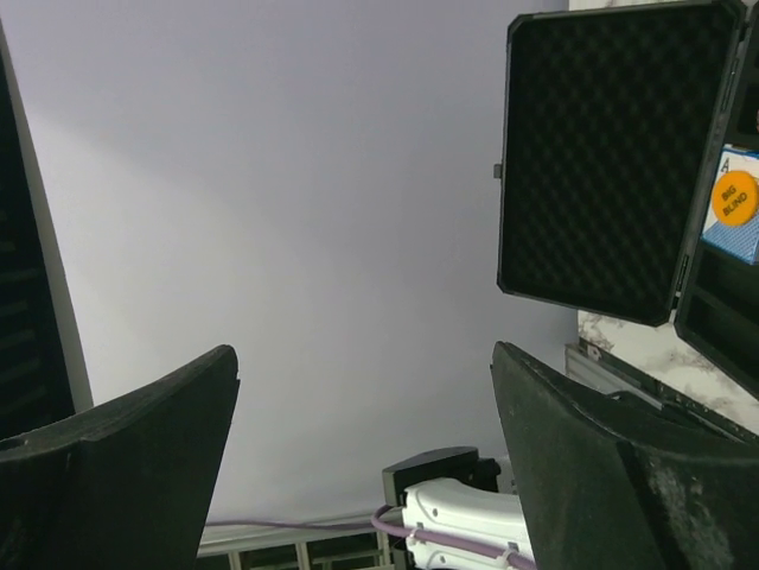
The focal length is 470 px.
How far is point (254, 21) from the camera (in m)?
0.772
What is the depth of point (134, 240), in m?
0.811
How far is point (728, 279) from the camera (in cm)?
45.7
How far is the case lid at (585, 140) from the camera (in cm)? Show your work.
Actual span ≈ 21.2 cm
Opposite edges: (504, 123), (706, 165)
Span in the image = sqrt((706 - 504)^2 + (165 - 123)^2) = 206 px
Depth = focal length * actual span / span in the image = 470 * 21.2 / 206 = 48.4 cm
